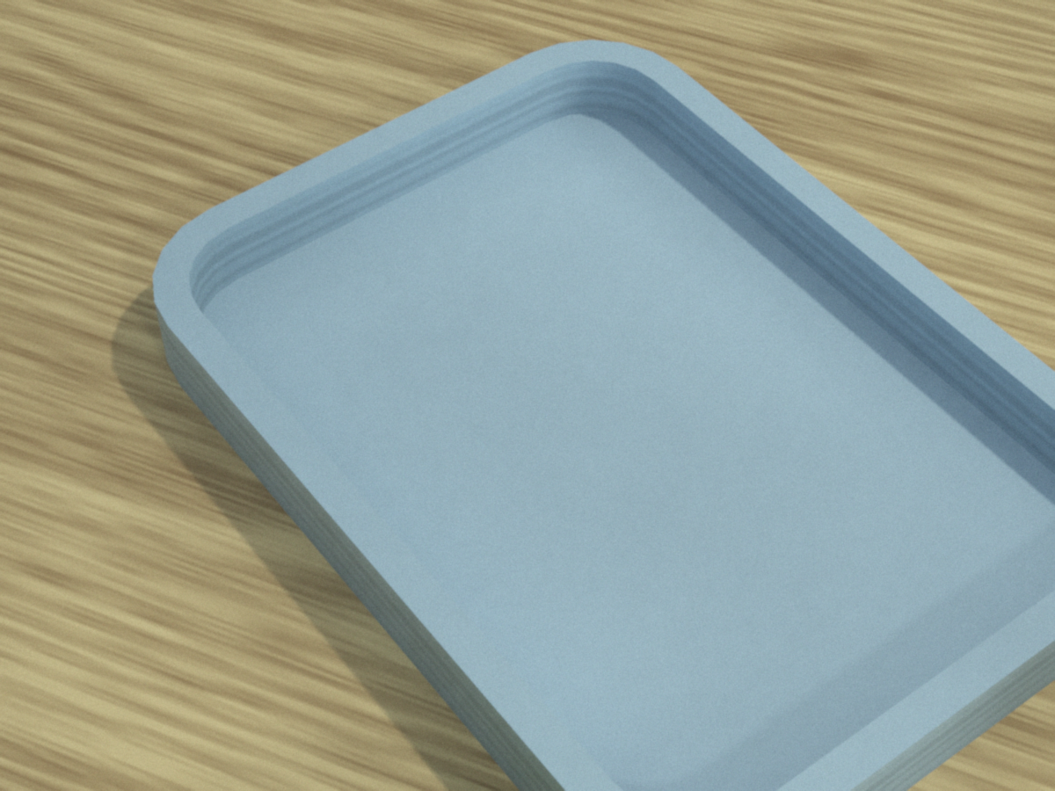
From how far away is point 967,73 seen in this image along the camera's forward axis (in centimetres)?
46.1

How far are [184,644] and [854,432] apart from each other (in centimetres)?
13.8

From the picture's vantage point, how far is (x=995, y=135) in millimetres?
446

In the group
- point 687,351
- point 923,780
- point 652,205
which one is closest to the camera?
point 923,780

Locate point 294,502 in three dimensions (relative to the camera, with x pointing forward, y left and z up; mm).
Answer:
(367, 45, -20)

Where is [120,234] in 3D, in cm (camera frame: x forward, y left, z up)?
(42.5, 9.0, 3.6)

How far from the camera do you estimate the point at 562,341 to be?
0.400 metres

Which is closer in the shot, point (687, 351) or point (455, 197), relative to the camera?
point (687, 351)

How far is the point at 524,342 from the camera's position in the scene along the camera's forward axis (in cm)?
40.0

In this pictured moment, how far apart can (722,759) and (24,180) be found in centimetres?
21.2

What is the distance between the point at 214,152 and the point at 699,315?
121 millimetres

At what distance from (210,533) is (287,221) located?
76 mm

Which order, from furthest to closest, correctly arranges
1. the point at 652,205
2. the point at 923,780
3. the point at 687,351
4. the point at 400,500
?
the point at 652,205 > the point at 687,351 > the point at 400,500 > the point at 923,780

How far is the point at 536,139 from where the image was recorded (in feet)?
1.446

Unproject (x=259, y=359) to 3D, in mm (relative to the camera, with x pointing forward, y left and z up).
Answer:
(397, 56, 8)

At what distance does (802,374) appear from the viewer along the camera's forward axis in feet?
1.294

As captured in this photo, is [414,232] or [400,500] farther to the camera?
[414,232]

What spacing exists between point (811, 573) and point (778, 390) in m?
0.046

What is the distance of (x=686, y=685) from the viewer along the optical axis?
34.6cm

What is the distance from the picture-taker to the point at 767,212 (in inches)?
16.45

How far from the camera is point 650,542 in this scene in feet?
1.203

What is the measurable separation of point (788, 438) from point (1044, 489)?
0.051 metres

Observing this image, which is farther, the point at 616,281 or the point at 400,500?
the point at 616,281
